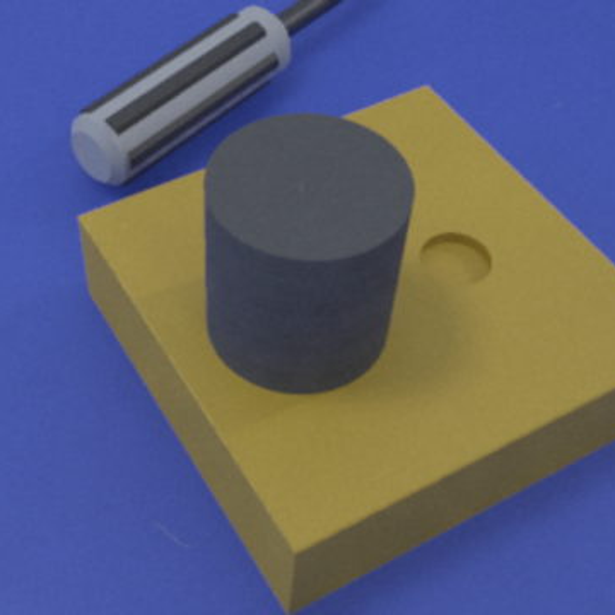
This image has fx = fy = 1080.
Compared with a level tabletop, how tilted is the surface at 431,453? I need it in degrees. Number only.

0

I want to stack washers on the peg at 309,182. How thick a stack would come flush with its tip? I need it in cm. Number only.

4.4

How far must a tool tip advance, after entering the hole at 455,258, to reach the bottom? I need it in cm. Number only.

0.4

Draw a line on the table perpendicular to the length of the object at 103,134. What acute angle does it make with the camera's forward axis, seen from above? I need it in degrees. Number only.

50

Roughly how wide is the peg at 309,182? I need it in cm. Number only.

4.2

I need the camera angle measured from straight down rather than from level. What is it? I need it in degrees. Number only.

40

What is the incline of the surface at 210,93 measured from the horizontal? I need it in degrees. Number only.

52

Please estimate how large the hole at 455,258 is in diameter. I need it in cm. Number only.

1.8

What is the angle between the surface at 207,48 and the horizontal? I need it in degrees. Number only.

6

